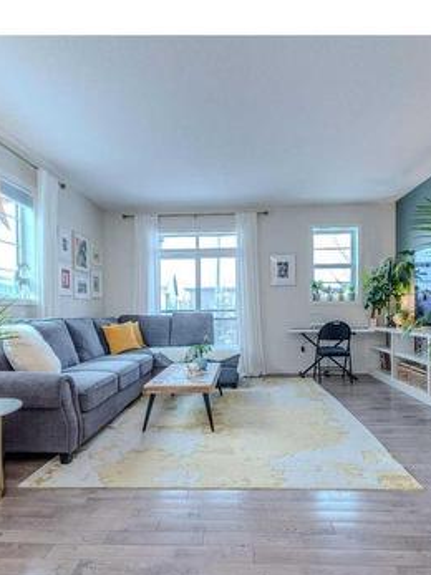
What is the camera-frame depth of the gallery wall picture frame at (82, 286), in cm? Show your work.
Opposite edges: (81, 270), (81, 298)
Real size across the line of sight ≈ 37.0 cm
Size in the image = 298 - 270 = 28 px
Focal length ≈ 380 px
Distance from the camera = focal length · real size / size in the image = 380 · 37.0 / 28 = 502.1 cm
